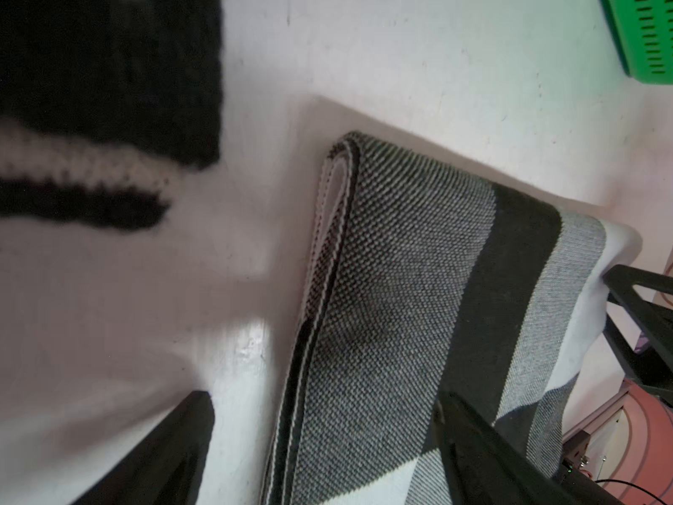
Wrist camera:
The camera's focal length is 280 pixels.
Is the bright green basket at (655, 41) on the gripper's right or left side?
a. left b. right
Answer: b. right
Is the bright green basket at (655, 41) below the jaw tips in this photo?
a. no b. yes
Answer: a. no
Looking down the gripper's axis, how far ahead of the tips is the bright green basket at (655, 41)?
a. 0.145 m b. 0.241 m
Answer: a. 0.145 m
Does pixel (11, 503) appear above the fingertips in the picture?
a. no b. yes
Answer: a. no
